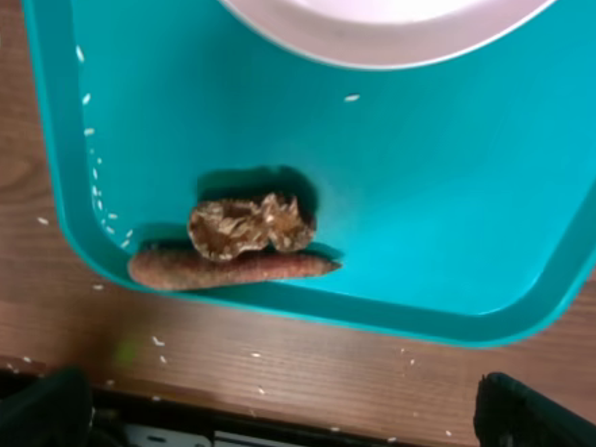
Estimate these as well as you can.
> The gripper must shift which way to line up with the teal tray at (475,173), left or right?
right
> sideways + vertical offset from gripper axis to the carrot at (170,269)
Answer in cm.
6.7cm left, then 6.1cm down
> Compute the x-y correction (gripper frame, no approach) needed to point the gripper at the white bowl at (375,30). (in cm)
4.0cm right, then 6.8cm up
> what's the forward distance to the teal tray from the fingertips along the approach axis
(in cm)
15.1cm
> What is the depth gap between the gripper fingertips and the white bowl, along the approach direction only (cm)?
14.2cm
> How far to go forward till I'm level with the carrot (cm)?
15.4cm
